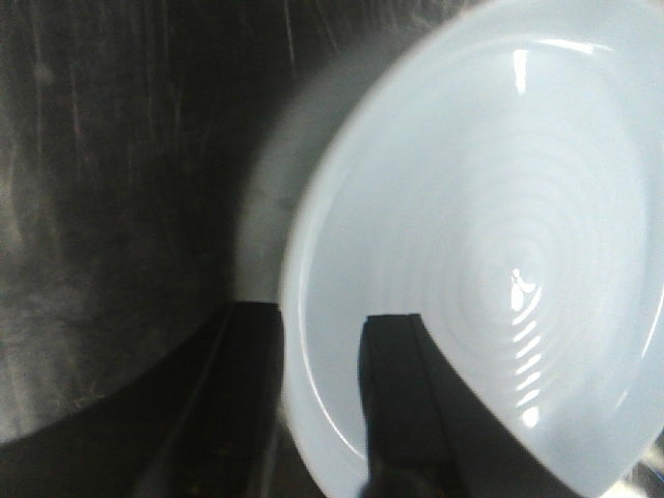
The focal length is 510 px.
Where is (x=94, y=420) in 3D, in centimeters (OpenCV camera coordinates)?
(-2.9, 2.5, 6.6)

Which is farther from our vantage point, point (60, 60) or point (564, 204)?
point (564, 204)

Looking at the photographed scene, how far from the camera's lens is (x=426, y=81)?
0.15 metres

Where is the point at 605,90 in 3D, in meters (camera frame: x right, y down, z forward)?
(0.097, -0.047, 0.176)

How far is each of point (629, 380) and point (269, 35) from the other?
0.19 meters

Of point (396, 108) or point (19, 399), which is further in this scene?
point (396, 108)

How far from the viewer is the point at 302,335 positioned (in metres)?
0.15

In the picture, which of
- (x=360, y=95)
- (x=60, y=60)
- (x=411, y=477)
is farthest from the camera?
(x=360, y=95)

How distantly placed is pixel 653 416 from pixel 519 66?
0.15 m

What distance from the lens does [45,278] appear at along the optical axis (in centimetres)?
12.7

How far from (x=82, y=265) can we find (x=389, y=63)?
0.332 feet

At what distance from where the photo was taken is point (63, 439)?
6.1cm

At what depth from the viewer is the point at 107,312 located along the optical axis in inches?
5.28

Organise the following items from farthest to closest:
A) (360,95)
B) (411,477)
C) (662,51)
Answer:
(662,51)
(360,95)
(411,477)

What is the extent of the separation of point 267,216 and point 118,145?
0.142ft

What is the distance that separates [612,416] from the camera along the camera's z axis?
207 millimetres

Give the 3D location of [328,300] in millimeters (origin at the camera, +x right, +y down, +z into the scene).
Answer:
(2, 22, 154)

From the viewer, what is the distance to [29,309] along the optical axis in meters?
0.13

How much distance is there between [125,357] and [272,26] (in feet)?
0.32

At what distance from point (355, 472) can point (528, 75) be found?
0.14 m

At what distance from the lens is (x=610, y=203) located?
18.6 cm

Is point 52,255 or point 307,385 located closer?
point 52,255

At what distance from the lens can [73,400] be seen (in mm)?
134
